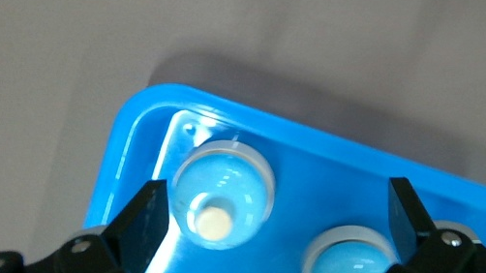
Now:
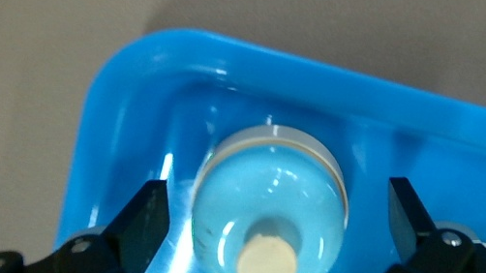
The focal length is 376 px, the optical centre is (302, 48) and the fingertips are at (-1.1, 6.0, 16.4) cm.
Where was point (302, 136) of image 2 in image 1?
[249, 151]
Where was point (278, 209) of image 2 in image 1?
[225, 193]
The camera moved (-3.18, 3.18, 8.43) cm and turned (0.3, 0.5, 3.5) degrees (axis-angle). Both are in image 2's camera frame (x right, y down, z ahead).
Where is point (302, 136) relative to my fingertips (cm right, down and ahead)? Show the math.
Same point in image 1: (249, 151)
Lens distortion: small
Without the rotation = (249, 151) rotated by (-0.3, -0.5, -3.5) degrees = (252, 156)
Parallax in x = 252 - 302 = -50 px
Pixels from centre = 252 - 302 = -50 px
Depth = (focal length * move right - pixels from centre * move ahead) / parallax = (376 * (-3.18) - (-50) * 8.43) / (-50) = (-1195.68 - (-421.5)) / (-50) = -774.18 / (-50) = 15.5 cm
Right of the camera = (x - centre x) * depth / focal length = (302 - 302) * 15.5 / 376 = 0.0 cm
Down from the camera = (y - centre y) * depth / focal length = (136 - 48) * 15.5 / 376 = 3.6 cm
From the fingertips = (right, down, depth) - fingertips = (0.0, 3.6, 15.5) - (-1.1, 6.0, 16.4) = (1.1, -2.4, -0.9) cm
Between the fingers? no
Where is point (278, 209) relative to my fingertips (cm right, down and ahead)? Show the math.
Same point in image 1: (225, 193)
Lens distortion: small
Without the rotation = (225, 193) rotated by (-0.3, -0.5, -3.5) degrees = (231, 200)
Parallax in x = 231 - 278 = -47 px
Pixels from centre = 231 - 302 = -71 px
Depth = (focal length * move right - pixels from centre * move ahead) / parallax = (376 * (-3.18) - (-71) * 8.43) / (-47) = (-1195.68 - (-598.53)) / (-47) = -597.15 / (-47) = 12.7 cm
Right of the camera = (x - centre x) * depth / focal length = (278 - 302) * 12.7 / 376 = -0.8 cm
Down from the camera = (y - centre y) * depth / focal length = (209 - 48) * 12.7 / 376 = 5.4 cm
From the fingertips = (right, down, depth) - fingertips = (-0.8, 5.4, 12.7) - (-1.1, 6.0, 16.4) = (0.3, -0.6, -3.7) cm
Between the fingers? maybe
